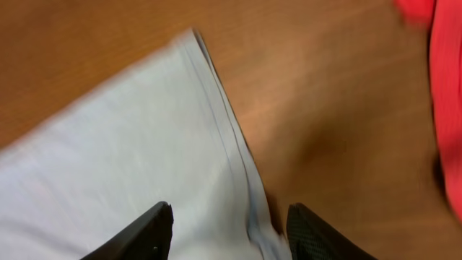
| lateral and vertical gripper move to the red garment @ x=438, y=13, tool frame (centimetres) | right by 11; up by 8 |
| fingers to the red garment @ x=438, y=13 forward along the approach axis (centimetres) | 6 |
